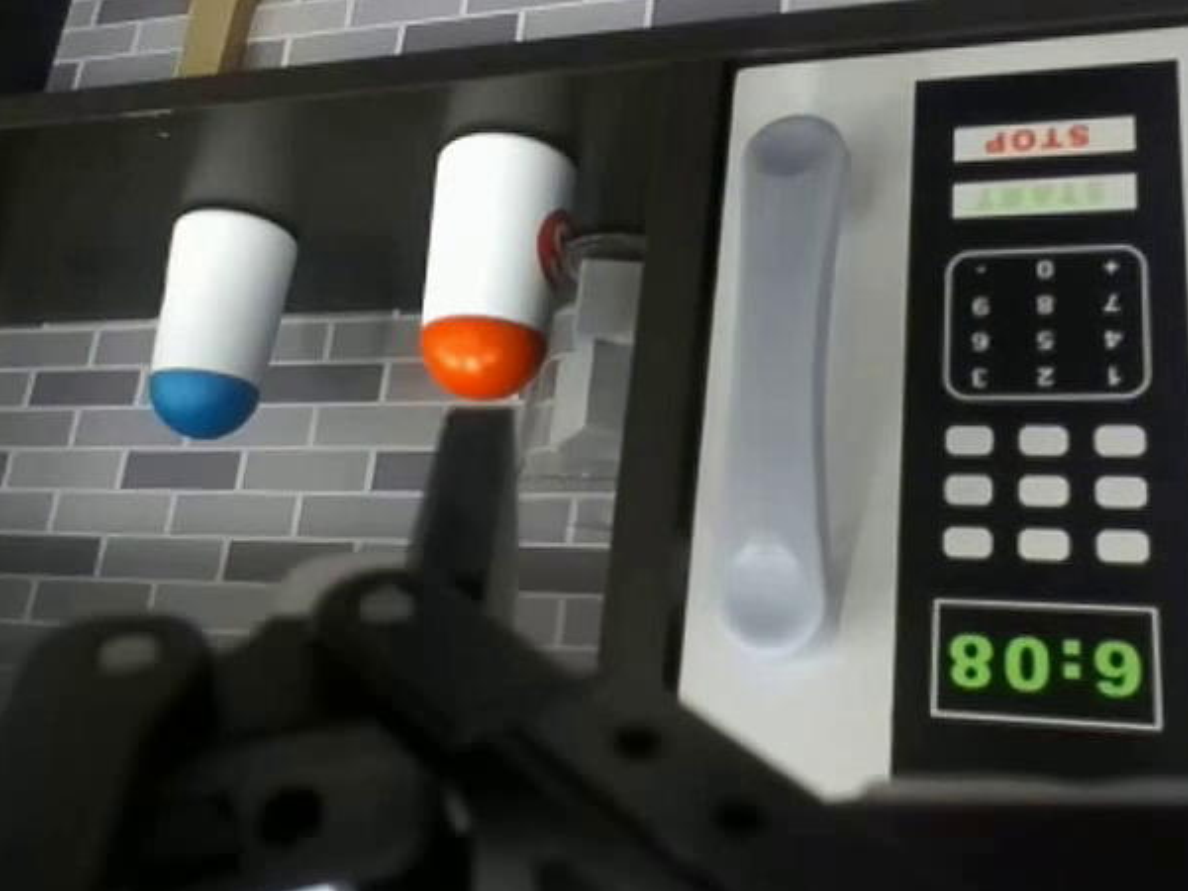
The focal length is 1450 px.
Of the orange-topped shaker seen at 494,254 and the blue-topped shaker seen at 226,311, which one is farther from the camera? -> The blue-topped shaker
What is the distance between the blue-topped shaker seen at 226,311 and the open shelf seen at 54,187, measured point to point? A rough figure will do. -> 59 mm
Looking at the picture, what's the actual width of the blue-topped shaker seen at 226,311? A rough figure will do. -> 30 mm
